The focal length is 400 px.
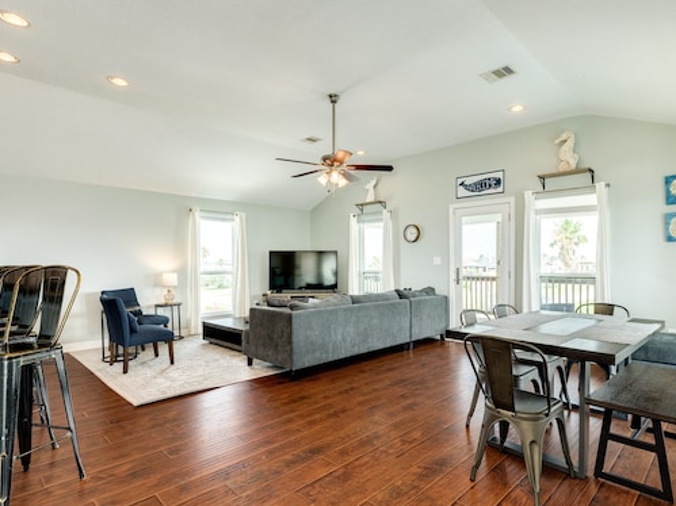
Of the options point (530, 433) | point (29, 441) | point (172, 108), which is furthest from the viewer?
point (172, 108)

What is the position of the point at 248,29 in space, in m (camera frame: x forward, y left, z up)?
(3.08, 0.66, 1.68)

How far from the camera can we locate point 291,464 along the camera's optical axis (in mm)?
2445

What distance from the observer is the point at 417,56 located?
345 cm

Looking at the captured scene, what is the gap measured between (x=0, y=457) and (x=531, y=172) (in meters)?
5.76

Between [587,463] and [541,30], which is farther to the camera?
[541,30]

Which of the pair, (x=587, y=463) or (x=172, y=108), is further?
(x=172, y=108)

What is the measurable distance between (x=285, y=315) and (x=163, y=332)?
1620mm

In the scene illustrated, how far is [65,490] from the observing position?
2.26m

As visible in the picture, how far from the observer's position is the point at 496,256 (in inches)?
224

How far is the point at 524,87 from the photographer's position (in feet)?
13.4

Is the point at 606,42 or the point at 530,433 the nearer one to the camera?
the point at 530,433

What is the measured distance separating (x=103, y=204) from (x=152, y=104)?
2.23 metres

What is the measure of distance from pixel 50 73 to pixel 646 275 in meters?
6.56

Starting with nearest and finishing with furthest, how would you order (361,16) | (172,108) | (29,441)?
(29,441) → (361,16) → (172,108)

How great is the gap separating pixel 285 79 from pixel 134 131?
100 inches

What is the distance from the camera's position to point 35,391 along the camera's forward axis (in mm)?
3401

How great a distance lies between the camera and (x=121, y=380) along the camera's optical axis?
427 cm

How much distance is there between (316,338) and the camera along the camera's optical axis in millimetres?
4293

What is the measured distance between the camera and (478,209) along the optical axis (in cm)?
584

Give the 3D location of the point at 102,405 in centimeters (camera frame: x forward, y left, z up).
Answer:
(361, 205, -134)

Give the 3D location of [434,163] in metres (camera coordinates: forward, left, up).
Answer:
(6.44, -1.60, 1.48)

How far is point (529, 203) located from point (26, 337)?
208 inches
